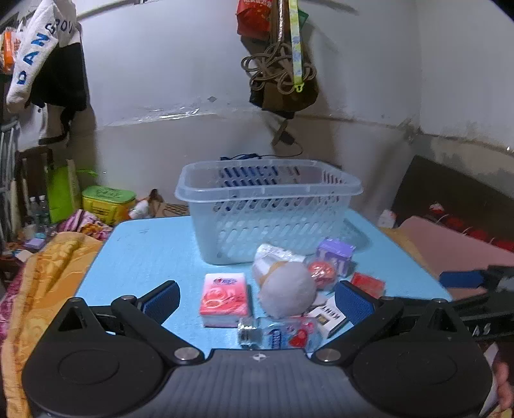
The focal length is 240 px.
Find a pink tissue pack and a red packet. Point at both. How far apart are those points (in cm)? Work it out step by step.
Pink tissue pack: at (224, 304), depth ≈ 25.6 cm
Red packet: at (373, 286), depth ≈ 28.7 cm
Offset in the image plane ≈ 19.3 cm
Depth offset = 28.7 − 25.6 = 3.1 cm
Straight-line distance = √(offset in the image plane² + depth offset²) = √(19.3² + 3.1²) = 19.5 cm
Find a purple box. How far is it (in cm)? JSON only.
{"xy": [334, 251], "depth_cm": 33.8}
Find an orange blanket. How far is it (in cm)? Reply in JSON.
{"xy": [54, 273], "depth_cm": 59.5}
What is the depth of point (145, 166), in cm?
107.1
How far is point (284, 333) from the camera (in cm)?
21.7
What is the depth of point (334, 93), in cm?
102.0
